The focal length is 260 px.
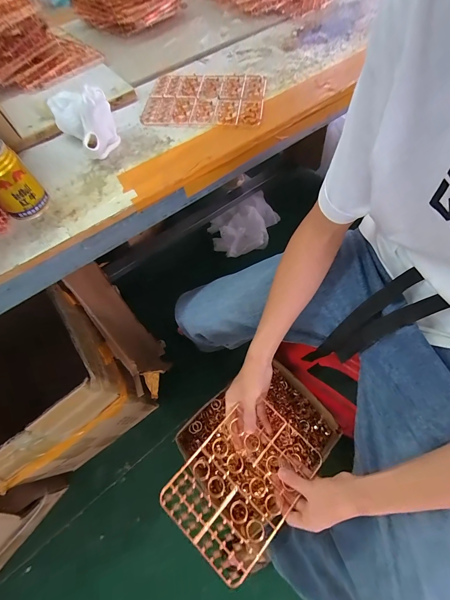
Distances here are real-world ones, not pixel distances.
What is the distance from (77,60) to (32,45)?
0.276 ft

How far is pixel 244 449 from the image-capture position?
17.50 inches

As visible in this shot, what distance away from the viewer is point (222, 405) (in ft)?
2.39

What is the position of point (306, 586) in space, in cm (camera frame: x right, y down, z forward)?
(16.8, 58.9, 54.1)

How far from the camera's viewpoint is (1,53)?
0.51m

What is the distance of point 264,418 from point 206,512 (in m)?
0.17

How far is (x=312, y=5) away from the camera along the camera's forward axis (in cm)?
62.3

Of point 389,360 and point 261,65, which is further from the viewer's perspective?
point 261,65

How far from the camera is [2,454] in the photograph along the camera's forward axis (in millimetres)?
484

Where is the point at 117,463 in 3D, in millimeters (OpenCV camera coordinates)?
(-348, 529, 852)

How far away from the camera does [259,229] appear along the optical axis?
1082mm

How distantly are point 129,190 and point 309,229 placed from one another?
29.1cm

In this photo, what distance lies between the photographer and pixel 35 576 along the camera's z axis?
2.414 ft

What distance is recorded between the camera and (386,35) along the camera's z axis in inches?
7.64

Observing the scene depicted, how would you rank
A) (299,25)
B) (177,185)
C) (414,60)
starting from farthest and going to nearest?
(299,25), (177,185), (414,60)

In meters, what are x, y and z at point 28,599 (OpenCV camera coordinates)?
(-0.536, 0.818, 0.718)

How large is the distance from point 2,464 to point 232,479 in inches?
17.54

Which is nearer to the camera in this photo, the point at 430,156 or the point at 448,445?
the point at 430,156

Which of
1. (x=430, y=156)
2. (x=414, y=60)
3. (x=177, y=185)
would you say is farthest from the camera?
(x=177, y=185)

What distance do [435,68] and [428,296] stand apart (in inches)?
10.37

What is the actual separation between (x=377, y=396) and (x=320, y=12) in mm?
866

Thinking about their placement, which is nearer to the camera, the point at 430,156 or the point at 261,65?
the point at 430,156

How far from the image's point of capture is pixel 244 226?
109.8 cm
